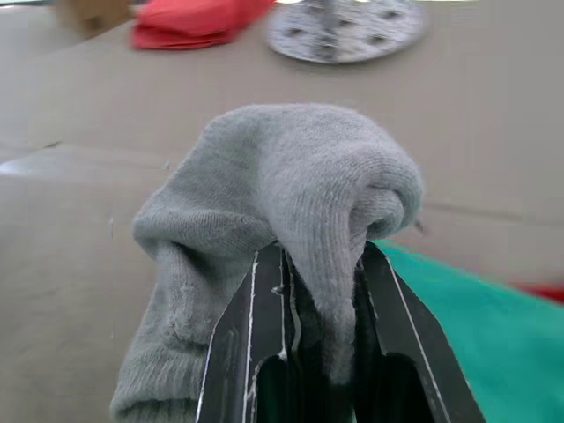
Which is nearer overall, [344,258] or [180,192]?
[344,258]

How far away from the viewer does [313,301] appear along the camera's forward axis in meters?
0.064

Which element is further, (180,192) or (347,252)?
(180,192)

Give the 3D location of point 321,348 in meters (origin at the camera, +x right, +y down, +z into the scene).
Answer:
(0.007, 0.025, 0.062)

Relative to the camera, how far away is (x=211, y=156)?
116 millimetres

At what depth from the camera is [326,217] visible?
0.211ft

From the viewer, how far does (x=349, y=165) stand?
0.221 feet

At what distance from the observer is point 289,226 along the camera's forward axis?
0.069 meters

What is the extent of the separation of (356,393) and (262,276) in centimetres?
2.7

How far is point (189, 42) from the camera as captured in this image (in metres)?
0.509

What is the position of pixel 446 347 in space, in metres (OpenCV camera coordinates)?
(0.028, 0.023, 0.058)

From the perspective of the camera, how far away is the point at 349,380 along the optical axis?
6.2cm

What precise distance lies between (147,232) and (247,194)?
0.036m

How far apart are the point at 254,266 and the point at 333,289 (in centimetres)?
1.7

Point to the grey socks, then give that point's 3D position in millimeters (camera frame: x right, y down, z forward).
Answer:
(282, 185), at (0, -5, 76)

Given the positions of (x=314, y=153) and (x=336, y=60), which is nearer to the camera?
(x=314, y=153)

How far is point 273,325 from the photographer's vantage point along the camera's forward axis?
5.7 cm

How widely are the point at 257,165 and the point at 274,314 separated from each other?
0.057 m
